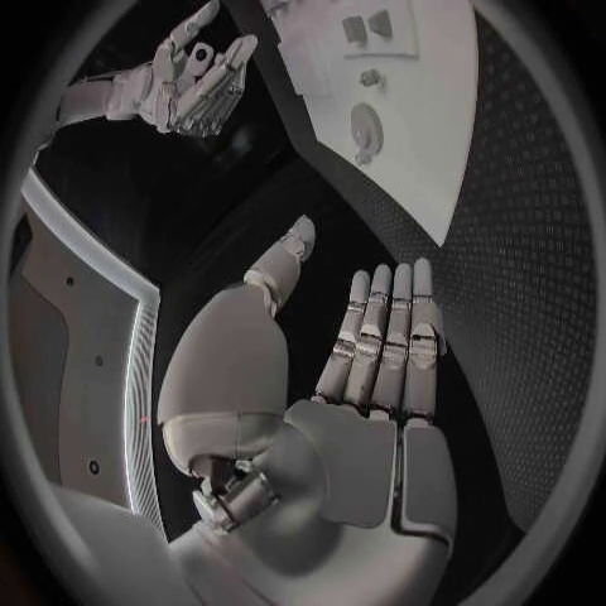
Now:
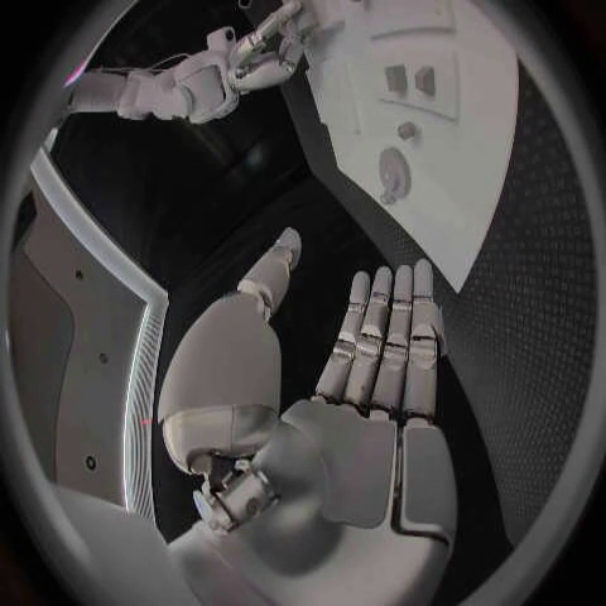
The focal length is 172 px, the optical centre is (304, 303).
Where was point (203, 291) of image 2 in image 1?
[195, 281]
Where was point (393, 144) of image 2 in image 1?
[361, 99]
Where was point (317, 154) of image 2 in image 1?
[297, 129]
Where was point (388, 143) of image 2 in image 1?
[356, 99]
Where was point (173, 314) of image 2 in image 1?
[165, 309]
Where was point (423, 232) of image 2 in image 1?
[401, 187]
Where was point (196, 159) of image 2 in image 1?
[180, 149]
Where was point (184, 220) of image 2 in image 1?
[172, 212]
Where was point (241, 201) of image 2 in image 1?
[228, 187]
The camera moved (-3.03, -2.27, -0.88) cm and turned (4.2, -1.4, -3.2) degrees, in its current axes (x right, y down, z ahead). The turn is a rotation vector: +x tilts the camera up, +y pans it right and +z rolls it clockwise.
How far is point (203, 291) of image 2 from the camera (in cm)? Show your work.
Match in image 1: (195, 281)
Lens distortion: too large to triangulate
Depth ≈ 152.9 cm
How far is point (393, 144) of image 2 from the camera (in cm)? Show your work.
Match in image 1: (361, 99)
Lens distortion: too large to triangulate
Depth ≈ 17.8 cm
